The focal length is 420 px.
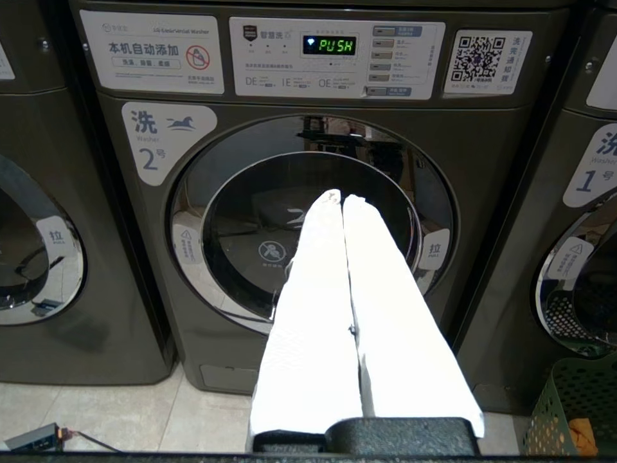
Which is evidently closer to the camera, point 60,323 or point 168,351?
point 60,323

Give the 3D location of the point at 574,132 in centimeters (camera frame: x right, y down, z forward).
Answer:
(39.7, -14.9, 63.7)

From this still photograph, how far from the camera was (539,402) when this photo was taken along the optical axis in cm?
96.5

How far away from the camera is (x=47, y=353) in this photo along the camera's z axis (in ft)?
3.535

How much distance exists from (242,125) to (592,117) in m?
0.510

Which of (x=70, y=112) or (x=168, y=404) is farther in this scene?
(x=168, y=404)

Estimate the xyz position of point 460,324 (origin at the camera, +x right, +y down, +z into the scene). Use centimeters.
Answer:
(36.3, 22.1, 101.6)

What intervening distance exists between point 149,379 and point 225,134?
82.6 cm

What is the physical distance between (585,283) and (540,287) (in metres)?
0.080

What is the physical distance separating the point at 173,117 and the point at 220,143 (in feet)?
0.261

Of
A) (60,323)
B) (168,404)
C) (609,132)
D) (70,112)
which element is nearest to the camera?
(609,132)

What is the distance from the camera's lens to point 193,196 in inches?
29.35

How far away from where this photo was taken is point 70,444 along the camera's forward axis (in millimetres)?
1060

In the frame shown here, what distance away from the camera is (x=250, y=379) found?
111.2cm

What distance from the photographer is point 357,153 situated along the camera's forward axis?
682mm

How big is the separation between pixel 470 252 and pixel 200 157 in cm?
54.0

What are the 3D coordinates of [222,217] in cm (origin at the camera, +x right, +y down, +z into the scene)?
(-15.8, -2.6, 78.0)

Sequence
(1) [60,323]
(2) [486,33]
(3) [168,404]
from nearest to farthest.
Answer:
(2) [486,33], (1) [60,323], (3) [168,404]

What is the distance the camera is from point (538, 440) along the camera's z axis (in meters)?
0.967

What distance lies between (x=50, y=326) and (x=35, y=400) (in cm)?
31.8

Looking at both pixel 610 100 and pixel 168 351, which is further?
pixel 168 351

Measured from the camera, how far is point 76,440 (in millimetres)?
1075

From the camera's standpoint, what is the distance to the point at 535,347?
0.952 m
